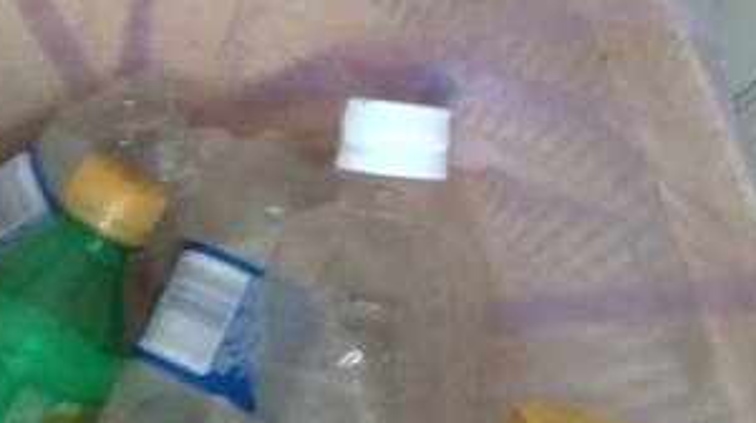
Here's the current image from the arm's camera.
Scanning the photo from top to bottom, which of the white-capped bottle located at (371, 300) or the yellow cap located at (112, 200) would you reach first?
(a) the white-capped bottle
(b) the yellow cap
(b) the yellow cap
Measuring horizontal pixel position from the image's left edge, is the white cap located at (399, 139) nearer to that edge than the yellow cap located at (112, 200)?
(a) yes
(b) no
(b) no
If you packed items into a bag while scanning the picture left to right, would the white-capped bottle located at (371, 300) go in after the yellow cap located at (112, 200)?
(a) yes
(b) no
(a) yes
